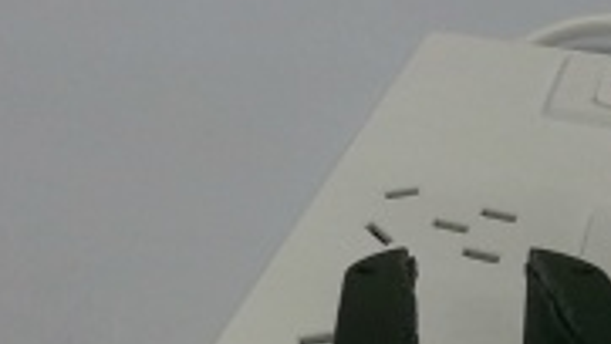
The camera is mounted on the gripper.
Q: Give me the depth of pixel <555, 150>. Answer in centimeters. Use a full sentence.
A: Pixel <555, 150> is at a depth of 17 centimeters.
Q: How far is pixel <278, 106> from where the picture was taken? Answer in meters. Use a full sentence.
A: Seen from the camera, pixel <278, 106> lies at a depth of 0.25 meters.
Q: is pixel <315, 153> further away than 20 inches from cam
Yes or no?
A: no
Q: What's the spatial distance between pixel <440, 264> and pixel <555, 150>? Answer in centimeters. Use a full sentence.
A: The straight-line distance between pixel <440, 264> and pixel <555, 150> is 4 centimeters.
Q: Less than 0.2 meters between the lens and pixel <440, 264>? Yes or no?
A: yes
